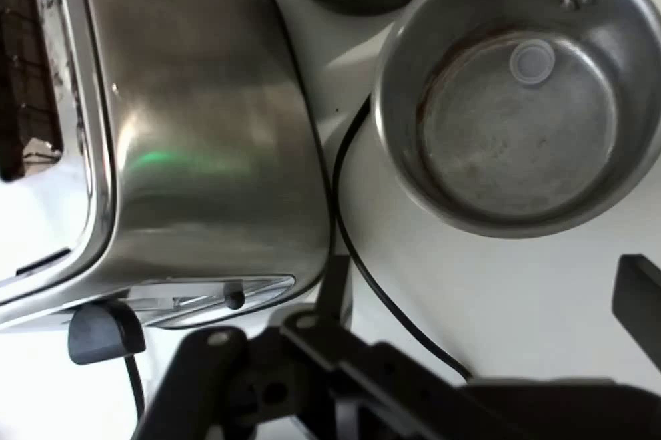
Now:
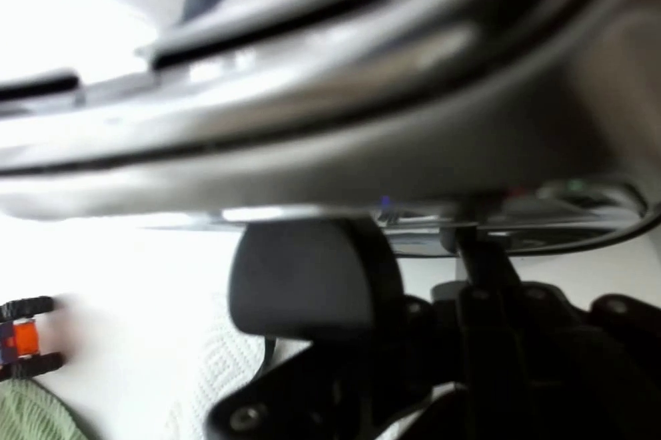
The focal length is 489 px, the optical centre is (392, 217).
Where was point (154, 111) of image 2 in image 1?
[17, 287]
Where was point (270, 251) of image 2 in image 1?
[81, 326]
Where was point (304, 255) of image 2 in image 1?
[94, 324]
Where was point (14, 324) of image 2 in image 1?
out of view
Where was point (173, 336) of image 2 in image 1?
[73, 424]
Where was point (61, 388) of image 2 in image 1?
out of view
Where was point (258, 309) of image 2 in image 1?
[79, 351]
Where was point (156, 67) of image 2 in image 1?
[17, 275]
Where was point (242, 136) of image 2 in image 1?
[42, 289]
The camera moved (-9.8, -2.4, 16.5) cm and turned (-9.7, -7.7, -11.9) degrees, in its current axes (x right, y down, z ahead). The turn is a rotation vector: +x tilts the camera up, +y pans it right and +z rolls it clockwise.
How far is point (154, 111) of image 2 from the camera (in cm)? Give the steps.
Same point in image 1: (17, 287)
Lens distortion: small
With the camera's turn undone = (17, 287) rotated by (9.7, 7.7, 11.9) degrees = (113, 136)
Shift in x = 113 - 154 = -41 px
Pixels from centre = 113 - 392 = -279 px
Depth = (focal length · move right - pixels from centre · move ahead) / shift = (489 · (-9.8) - (-279) · 16.5) / (-41) = (-4792.2 - (-4603.5)) / (-41) = -188.7 / (-41) = 4.6 cm
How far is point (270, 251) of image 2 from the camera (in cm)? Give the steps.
Same point in image 1: (81, 326)
Lens distortion: small
With the camera's turn undone = (81, 326) rotated by (9.7, 7.7, 11.9) degrees = (163, 183)
Shift in x = 163 - 270 = -107 px
Pixels from centre = 163 - 392 = -229 px
Depth = (focal length · move right - pixels from centre · move ahead) / shift = (489 · (-9.8) - (-229) · 16.5) / (-107) = (-4792.2 - (-3778.5)) / (-107) = -1013.7 / (-107) = 9.5 cm
